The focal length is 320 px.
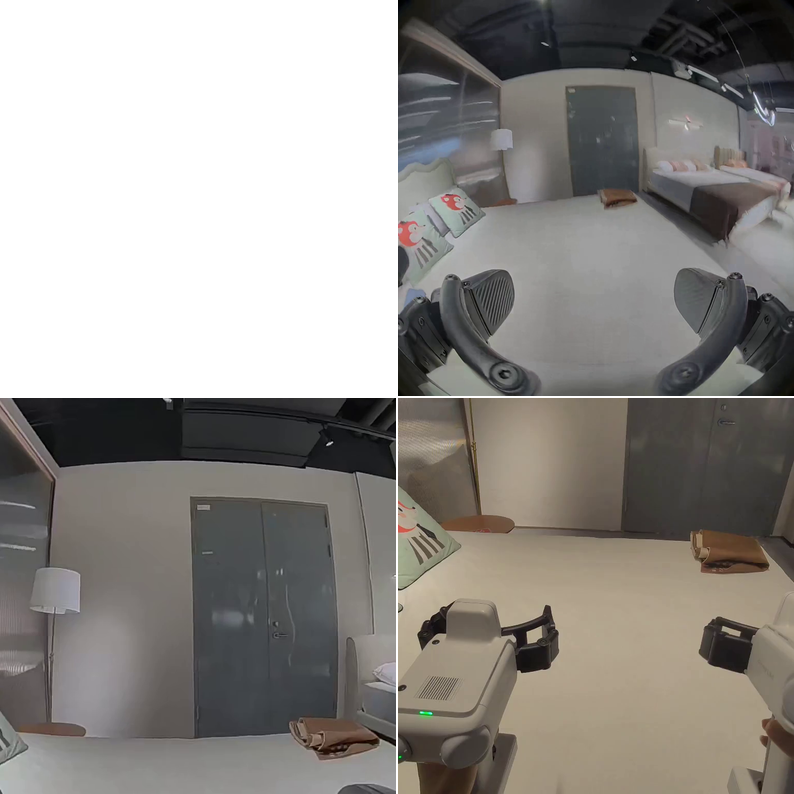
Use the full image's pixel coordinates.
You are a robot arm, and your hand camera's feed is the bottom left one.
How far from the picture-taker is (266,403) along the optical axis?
7.662 feet

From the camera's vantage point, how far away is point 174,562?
301.3cm

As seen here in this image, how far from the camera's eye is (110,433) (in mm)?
3183

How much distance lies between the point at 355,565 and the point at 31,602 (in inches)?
120.62

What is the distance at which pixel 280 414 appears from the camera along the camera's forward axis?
2446mm

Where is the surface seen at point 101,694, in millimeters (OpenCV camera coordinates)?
(-884, 889, 2752)

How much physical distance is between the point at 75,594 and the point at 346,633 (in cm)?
257.9

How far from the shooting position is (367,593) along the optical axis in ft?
10.29

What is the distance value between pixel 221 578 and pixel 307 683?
1.32m

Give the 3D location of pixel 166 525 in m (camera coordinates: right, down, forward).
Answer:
(-0.300, -0.690, 3.064)

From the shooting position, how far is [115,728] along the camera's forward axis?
2.72 metres

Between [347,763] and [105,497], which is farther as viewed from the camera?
[105,497]

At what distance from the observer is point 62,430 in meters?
3.18

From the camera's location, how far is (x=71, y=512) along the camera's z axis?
302.0cm

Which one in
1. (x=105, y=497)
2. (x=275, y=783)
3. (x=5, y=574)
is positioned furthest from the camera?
(x=105, y=497)

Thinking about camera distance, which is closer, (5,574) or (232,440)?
(5,574)

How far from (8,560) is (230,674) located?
7.033 feet
